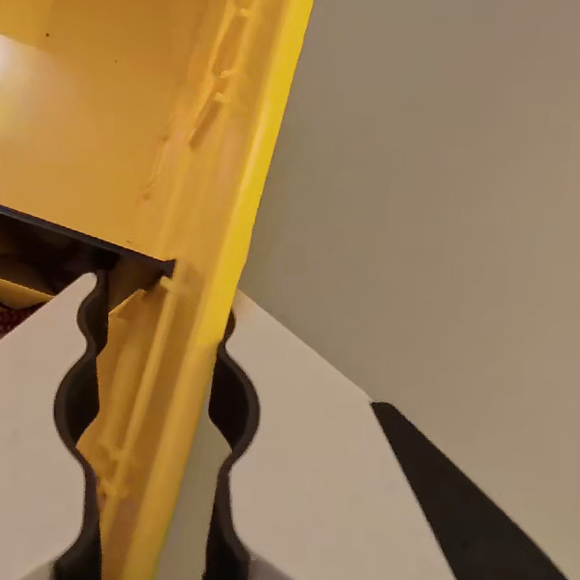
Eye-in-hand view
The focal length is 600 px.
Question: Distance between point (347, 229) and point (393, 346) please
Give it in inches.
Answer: 1.9 inches

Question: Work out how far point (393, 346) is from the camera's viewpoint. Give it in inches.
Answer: 9.4 inches

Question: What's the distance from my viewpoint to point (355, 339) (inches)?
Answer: 9.2 inches

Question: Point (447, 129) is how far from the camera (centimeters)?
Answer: 26.6 centimeters

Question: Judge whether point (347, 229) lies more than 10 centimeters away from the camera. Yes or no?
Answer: yes

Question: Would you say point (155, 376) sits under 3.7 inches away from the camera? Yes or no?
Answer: no

